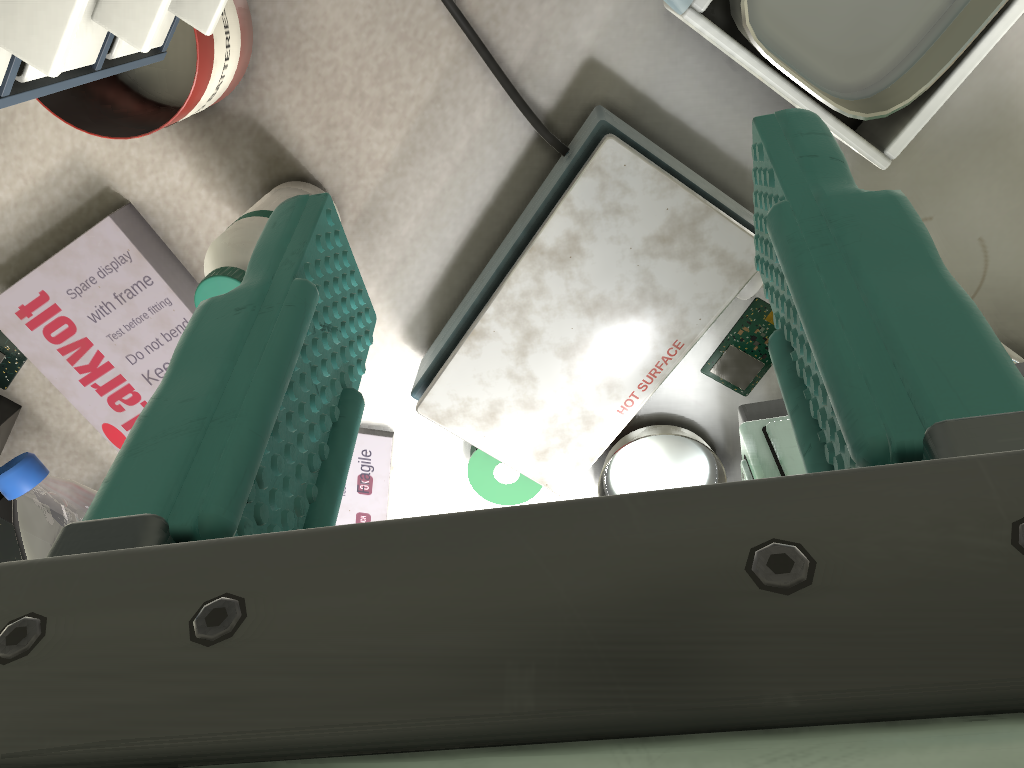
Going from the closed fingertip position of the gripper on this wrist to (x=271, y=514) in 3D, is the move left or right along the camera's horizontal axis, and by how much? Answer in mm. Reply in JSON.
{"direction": "left", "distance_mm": 37}

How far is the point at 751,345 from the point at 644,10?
8.54 inches

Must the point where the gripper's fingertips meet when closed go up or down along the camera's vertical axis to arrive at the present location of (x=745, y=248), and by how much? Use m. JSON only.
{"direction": "up", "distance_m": 0.044}

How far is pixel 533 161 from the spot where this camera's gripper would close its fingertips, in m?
0.374

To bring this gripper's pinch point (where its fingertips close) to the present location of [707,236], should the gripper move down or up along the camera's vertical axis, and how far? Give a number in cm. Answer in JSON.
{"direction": "up", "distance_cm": 5.0}

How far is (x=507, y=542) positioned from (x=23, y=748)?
38 millimetres

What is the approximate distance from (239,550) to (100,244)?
1.660ft

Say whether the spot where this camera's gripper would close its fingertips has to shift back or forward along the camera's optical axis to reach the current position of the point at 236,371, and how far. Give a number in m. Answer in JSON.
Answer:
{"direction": "back", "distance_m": 0.039}

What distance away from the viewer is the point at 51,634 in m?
0.070

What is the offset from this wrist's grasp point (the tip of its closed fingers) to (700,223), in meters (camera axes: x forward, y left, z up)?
(0.298, -0.093, 0.057)

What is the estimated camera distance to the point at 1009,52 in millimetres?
470

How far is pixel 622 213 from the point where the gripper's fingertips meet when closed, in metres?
0.308

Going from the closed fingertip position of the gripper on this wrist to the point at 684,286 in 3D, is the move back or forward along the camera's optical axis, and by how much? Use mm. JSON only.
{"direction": "forward", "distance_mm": 315}

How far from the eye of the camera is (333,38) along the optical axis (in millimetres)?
483

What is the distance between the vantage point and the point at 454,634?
0.062 m

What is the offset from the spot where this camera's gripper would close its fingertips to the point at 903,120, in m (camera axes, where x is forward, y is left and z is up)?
(0.254, -0.180, 0.097)

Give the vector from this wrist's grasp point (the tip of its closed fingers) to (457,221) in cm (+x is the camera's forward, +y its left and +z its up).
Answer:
(37.8, 4.0, 7.3)

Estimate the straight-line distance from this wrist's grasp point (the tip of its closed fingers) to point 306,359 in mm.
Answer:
50

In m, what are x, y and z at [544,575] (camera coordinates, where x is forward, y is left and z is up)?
(0.064, -0.002, -0.014)

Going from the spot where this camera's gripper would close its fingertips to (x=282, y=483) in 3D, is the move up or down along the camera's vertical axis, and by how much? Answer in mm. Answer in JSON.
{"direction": "down", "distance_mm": 41}
